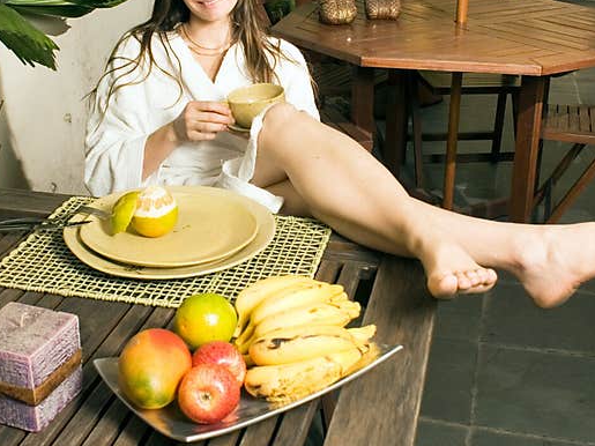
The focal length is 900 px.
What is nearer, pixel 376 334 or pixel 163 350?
pixel 163 350

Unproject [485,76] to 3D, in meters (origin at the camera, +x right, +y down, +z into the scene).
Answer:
(1.07, -0.84, 5.21)

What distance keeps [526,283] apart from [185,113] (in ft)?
2.77

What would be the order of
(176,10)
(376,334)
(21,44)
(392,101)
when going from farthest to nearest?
(392,101)
(176,10)
(21,44)
(376,334)

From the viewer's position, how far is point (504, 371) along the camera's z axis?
272 centimetres

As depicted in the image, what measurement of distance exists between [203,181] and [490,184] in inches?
81.7

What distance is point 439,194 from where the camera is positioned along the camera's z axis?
3972 mm

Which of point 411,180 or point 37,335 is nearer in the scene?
point 37,335

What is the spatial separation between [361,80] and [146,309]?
6.40 ft

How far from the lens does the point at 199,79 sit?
2442 mm

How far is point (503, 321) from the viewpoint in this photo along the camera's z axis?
9.83 ft

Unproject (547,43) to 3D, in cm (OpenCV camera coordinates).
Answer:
(87, -63, 320)

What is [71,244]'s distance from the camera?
1.63 m

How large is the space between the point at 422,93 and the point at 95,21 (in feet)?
6.70

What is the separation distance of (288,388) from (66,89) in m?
2.61

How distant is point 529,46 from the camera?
10.3ft

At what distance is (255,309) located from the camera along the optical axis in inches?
53.7

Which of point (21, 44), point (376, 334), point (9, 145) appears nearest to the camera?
point (376, 334)

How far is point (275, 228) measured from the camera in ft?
5.67

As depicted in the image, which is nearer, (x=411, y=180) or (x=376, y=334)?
(x=376, y=334)

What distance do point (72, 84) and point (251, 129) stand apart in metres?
1.83

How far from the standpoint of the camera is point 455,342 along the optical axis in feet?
9.44

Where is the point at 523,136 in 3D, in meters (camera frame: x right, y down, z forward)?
(0.77, -0.29, 3.13)
